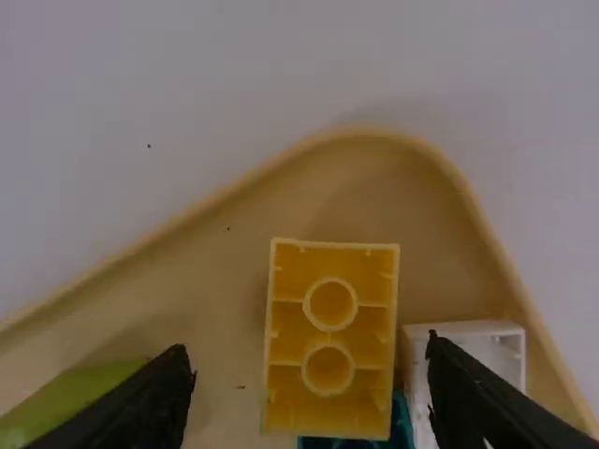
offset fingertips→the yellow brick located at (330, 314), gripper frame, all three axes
right 0.5 cm, then up 1.2 cm, then forward 0.4 cm
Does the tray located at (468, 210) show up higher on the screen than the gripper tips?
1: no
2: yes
2
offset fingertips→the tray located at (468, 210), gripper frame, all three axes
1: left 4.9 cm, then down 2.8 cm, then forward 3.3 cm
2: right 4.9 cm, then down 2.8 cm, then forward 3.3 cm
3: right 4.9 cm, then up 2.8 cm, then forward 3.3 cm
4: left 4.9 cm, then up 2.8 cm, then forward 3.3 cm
3
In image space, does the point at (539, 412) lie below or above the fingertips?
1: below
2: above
1
